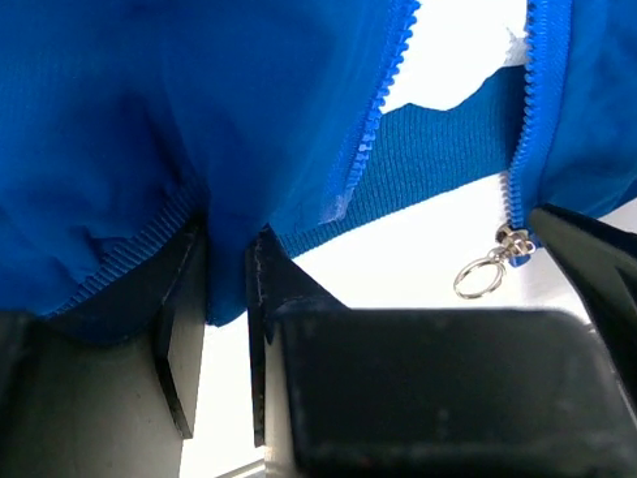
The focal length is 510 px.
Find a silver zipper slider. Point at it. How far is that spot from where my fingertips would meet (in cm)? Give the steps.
Where the fingertips would meet: at (227, 228), depth ~ 14.9 cm
Silver zipper slider: at (517, 244), depth ~ 19.4 cm
Ahead = object depth - fingertip depth = 19.4 - 14.9 = 4.5 cm
Right of the fingertips ~ 11.0 cm
Down from the fingertips ~ 1.2 cm
Distance = sqrt(ahead**2 + right**2 + down**2) = sqrt(4.5**2 + 11.0**2 + 1.2**2) = 11.9 cm
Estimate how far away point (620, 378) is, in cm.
15.6
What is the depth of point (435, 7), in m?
0.135
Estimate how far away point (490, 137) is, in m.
0.164
